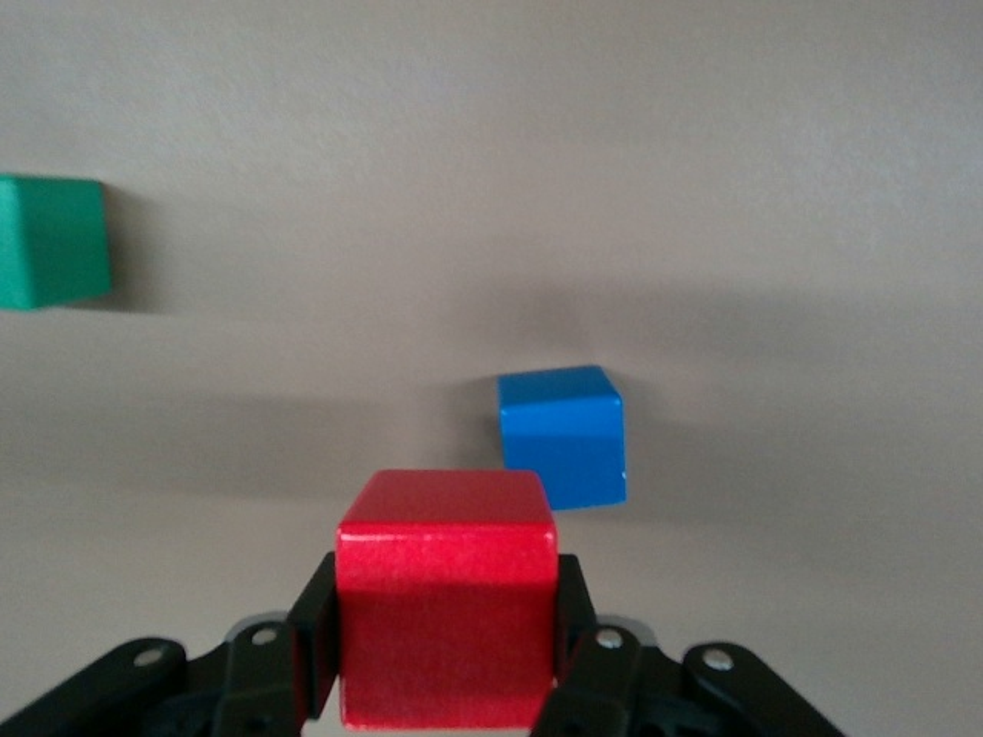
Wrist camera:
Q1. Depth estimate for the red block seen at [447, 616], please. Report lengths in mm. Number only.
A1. 134

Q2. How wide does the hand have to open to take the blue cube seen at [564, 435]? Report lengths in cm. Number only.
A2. 5.1

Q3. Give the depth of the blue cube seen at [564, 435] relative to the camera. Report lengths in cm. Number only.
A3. 24.2

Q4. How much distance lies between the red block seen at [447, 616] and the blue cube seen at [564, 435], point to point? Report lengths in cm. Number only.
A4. 11.8

